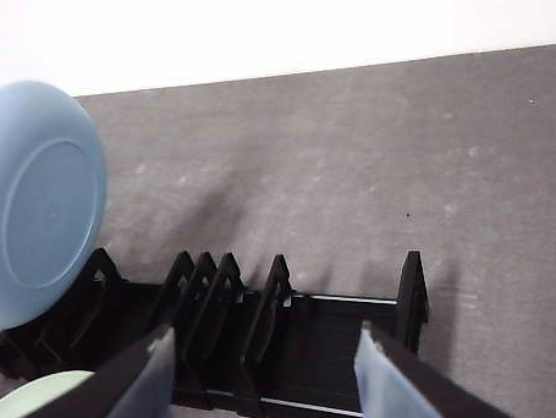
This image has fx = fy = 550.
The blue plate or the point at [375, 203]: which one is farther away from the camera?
point at [375, 203]
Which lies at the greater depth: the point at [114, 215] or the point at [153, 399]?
point at [114, 215]
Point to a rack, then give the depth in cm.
[271, 350], 46.4 centimeters
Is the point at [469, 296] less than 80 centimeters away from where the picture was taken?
yes
